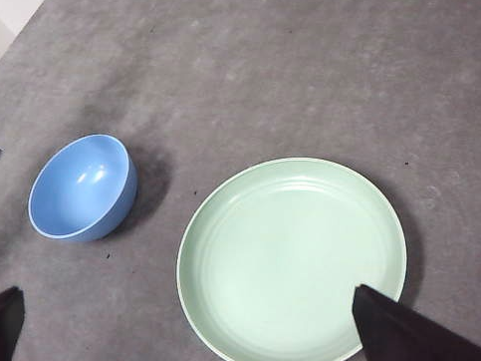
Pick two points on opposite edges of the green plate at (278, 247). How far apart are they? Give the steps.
Real span ≈ 19.9 cm
Edge pixels: (220, 356), (358, 174)
Apparent span = √((358 − 220)² + (356 − 174)²) = 228 px
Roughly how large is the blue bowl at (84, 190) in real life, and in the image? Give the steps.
Real span ≈ 13.2 cm
Edge pixels: (42, 234), (126, 150)
Apparent span = √((126 − 42)² + (234 − 150)²) = 119 px
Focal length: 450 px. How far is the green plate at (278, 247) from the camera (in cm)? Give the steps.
Distance from the camera = focal length × real span ÷ apparent span = 450 × 19.9 ÷ 228 = 39.3 cm
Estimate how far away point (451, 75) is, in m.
0.439
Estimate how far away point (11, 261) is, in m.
0.578
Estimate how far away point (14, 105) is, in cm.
76.8
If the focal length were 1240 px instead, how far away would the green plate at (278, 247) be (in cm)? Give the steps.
Distance from the camera = focal length × real span ÷ apparent span = 1240 × 19.9 ÷ 228 = 108.2 cm
